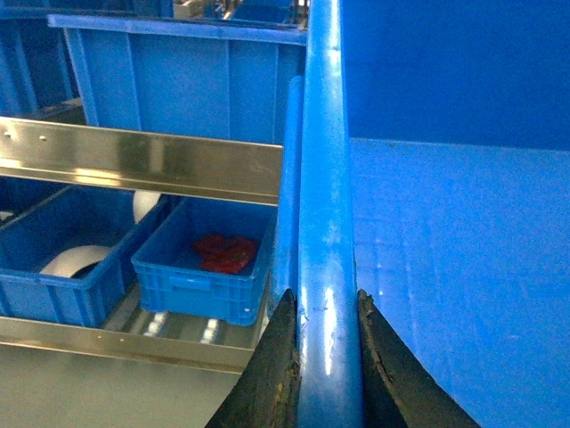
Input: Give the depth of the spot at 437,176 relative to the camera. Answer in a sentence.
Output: It's 29.5 cm away.
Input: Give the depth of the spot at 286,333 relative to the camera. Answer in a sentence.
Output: It's 7.8 cm away.
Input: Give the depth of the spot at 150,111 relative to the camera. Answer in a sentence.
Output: It's 51.9 cm away.
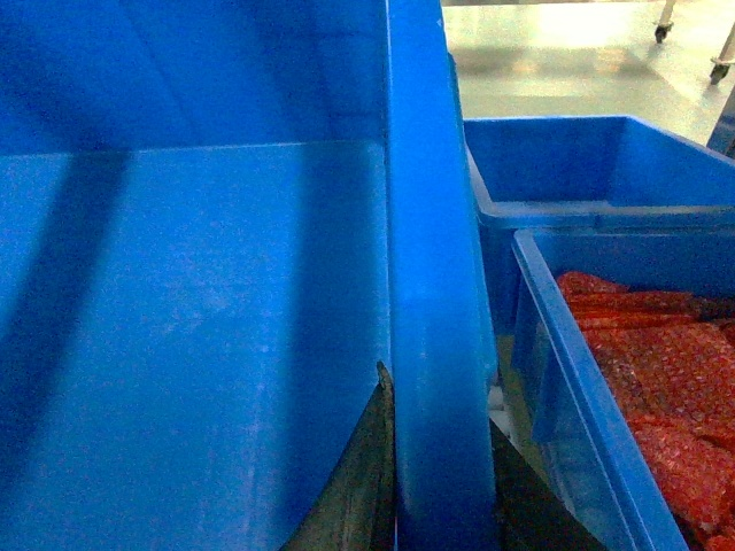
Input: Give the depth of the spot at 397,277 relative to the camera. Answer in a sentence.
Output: It's 8.4 cm away.
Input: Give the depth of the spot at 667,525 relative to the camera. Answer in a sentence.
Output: It's 21.0 cm away.
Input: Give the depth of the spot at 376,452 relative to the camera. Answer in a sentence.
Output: It's 7.4 cm away.
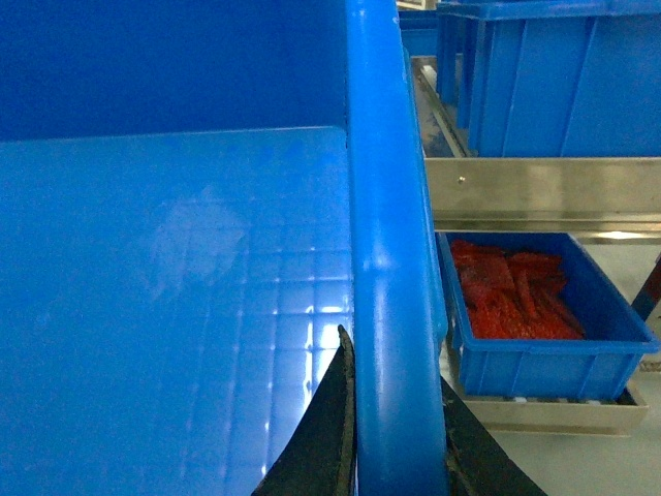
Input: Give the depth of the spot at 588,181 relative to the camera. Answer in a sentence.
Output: It's 50.4 cm away.
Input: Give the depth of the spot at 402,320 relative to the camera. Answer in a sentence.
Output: It's 8.0 cm away.
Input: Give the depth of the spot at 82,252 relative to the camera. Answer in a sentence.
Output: It's 27.5 cm away.
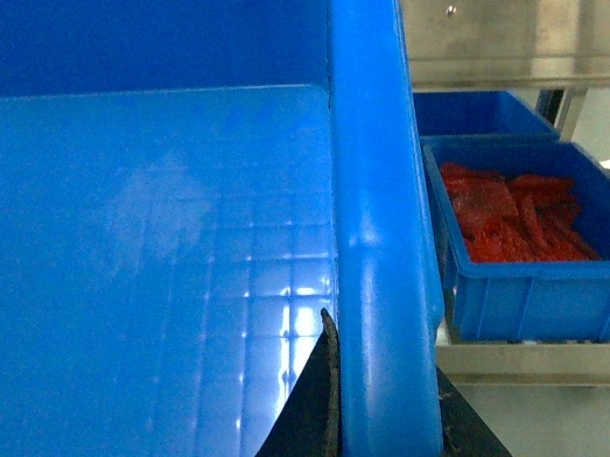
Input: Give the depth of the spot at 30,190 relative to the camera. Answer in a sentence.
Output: It's 29.1 cm away.
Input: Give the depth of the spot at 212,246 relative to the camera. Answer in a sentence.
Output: It's 26.5 cm away.
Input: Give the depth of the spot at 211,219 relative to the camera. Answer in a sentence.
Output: It's 27.3 cm away.
